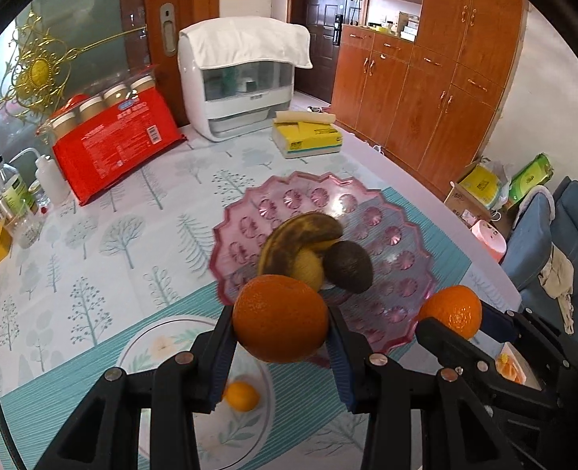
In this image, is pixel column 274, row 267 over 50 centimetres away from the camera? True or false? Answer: False.
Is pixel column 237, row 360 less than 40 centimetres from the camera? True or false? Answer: True.
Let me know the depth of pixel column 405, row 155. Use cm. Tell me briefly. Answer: Pixel column 405, row 155 appears at a camera distance of 175.7 centimetres.
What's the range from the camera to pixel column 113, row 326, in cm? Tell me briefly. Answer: Relative to the camera, pixel column 113, row 326 sits at a depth of 25.3 centimetres.
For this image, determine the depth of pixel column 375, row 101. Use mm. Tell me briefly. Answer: The camera is separated from pixel column 375, row 101 by 1726 millimetres.
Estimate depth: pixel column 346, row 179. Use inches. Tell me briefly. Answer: In this image, the depth of pixel column 346, row 179 is roughly 14.4 inches.
